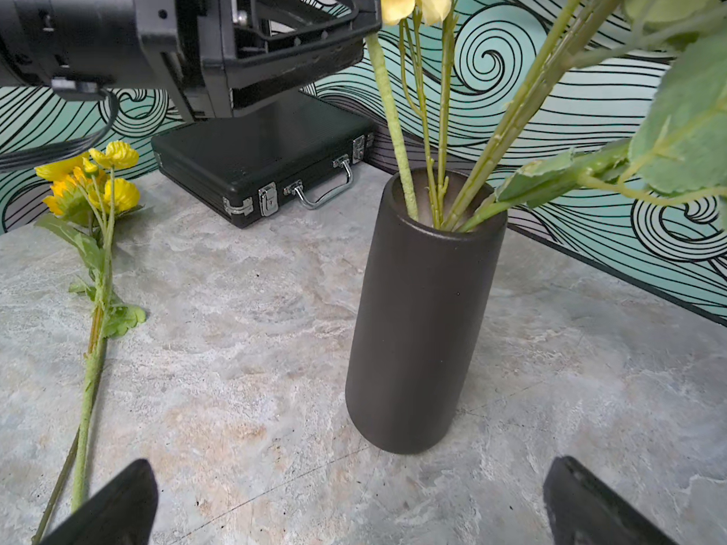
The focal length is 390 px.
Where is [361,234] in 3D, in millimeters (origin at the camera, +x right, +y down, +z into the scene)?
(-3, -52, 559)

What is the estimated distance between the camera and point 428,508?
1.045ft

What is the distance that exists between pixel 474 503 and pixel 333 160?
48.8 centimetres

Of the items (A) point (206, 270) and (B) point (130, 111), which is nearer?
(A) point (206, 270)

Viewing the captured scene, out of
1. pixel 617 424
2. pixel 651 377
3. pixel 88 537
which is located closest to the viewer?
pixel 88 537

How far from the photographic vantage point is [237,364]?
39.2 cm

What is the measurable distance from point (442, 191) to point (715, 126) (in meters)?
0.141

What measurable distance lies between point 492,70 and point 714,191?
479mm

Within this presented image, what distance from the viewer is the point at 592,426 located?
38.3 centimetres

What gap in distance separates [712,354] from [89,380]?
0.657 m

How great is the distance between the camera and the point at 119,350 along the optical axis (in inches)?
15.30

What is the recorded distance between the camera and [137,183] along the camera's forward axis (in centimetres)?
59.6

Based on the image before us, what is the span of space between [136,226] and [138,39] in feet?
1.497

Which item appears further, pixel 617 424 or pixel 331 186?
pixel 331 186

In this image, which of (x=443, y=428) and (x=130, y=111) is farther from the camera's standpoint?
(x=130, y=111)

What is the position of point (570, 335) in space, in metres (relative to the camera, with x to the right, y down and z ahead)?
(0.236, 0.066, 0.463)

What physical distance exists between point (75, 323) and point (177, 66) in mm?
366

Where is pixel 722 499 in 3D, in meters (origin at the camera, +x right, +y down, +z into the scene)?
(0.301, 0.178, 0.349)

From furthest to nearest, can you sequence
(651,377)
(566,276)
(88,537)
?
(566,276)
(651,377)
(88,537)

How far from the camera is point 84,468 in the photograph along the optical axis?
30.7 centimetres

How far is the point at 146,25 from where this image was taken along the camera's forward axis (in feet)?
0.452

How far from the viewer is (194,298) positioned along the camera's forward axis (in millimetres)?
448

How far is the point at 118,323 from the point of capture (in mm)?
409
